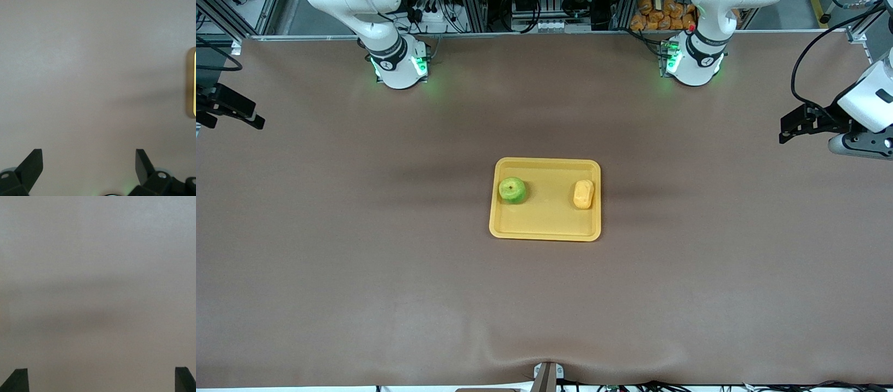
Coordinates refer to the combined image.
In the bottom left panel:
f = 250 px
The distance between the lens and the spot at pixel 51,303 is 0.683 m.
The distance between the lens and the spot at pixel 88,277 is 0.654 m.
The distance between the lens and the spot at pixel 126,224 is 0.610 m.
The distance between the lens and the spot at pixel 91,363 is 0.704 m.
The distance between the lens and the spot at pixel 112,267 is 0.638 m.
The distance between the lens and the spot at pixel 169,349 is 0.663 m.
